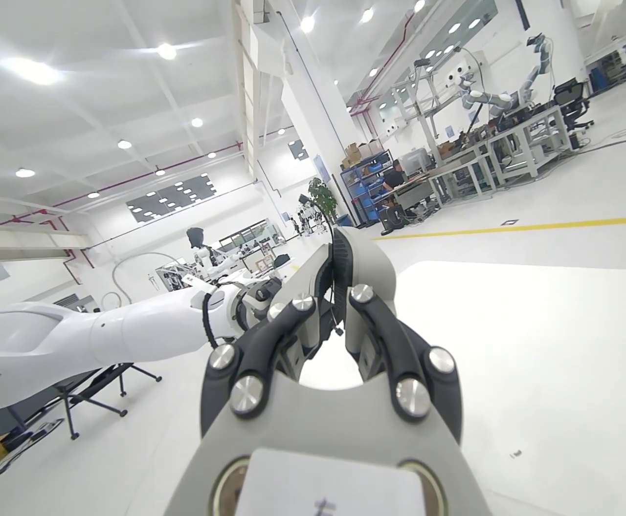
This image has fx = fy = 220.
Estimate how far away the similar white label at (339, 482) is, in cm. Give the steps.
True size ≈ 3.6 cm
Opposite edges: (243, 482), (421, 482)
Size in pixels = 421 − 243 = 178 px
Distance from the camera = focal length × true size / size in pixels = 220 × 3.6 / 178 = 4.4 cm
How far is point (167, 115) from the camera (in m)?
4.91
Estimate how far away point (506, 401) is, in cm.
27.9
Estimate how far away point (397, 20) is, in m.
4.91
